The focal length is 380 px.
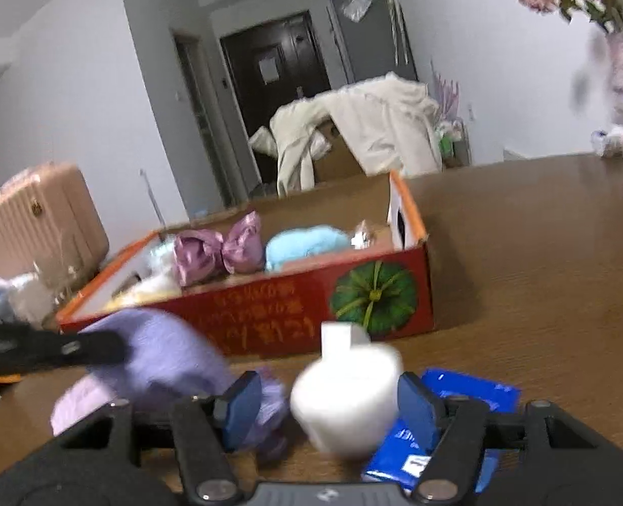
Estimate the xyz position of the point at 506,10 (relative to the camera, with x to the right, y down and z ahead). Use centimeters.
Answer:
(64.1, -85.5, 96.1)

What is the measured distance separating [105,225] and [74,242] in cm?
275.2

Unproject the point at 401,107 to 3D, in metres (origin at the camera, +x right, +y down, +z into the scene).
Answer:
(0.266, -0.447, 1.063)

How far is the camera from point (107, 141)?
2.674 metres

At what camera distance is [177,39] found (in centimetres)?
327.3

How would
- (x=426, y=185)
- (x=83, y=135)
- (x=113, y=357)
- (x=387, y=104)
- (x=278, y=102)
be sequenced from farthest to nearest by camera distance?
(x=278, y=102)
(x=83, y=135)
(x=387, y=104)
(x=426, y=185)
(x=113, y=357)

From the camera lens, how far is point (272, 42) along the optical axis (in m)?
4.298

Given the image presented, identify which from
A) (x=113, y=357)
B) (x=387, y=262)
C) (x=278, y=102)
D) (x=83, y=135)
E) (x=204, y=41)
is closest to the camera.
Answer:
(x=113, y=357)

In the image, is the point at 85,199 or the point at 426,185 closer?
the point at 426,185

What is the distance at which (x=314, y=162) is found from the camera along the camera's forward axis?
118.3cm

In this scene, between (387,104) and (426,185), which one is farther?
(387,104)

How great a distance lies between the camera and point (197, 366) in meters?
0.194

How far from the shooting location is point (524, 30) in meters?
0.897

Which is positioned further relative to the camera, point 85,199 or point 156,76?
point 156,76

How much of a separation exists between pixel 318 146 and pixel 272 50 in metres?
3.952

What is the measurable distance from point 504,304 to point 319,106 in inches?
40.73

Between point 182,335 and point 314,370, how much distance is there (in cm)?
7.8

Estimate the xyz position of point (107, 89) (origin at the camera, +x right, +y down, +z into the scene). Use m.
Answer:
(-1.641, -1.350, 2.498)

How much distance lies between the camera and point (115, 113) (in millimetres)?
2582

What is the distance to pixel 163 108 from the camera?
2.776m

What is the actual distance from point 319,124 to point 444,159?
115.3 cm

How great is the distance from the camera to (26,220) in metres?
0.558

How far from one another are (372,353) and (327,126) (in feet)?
3.486
